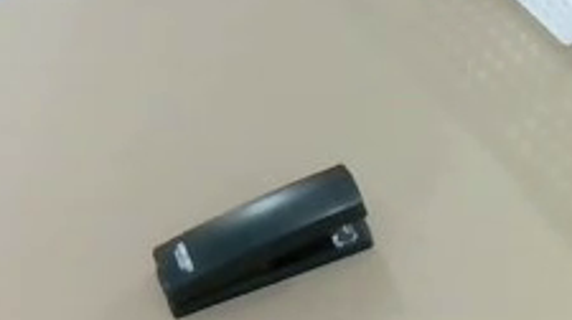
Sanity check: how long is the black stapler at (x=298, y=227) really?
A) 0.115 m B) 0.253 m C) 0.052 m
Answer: A
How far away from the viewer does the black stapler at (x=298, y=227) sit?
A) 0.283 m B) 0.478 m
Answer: B
